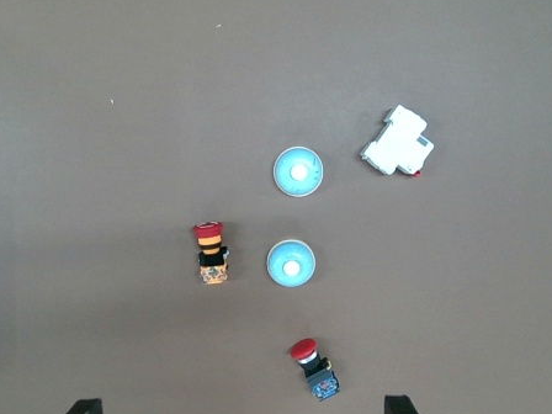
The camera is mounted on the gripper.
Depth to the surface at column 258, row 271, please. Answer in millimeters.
Somewhere near 642 mm.
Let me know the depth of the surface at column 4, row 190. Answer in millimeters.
The surface at column 4, row 190 sits about 634 mm away.
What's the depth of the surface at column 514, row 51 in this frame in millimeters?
Estimated at 611 mm.
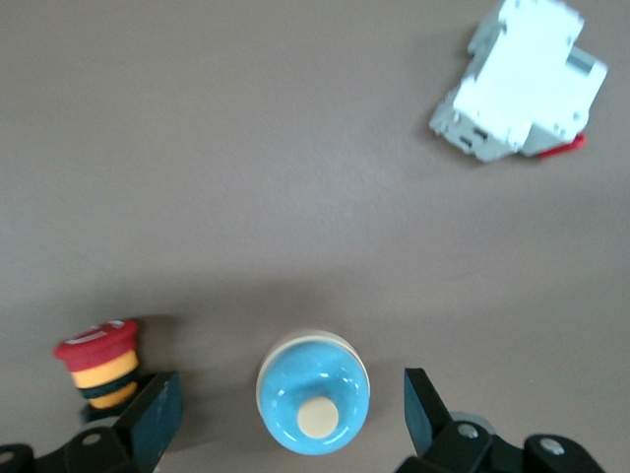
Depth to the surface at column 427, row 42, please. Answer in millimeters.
Somewhere near 226 mm.
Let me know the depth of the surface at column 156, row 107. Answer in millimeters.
The surface at column 156, row 107 sits about 215 mm away.
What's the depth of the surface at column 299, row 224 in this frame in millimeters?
Estimated at 221 mm.
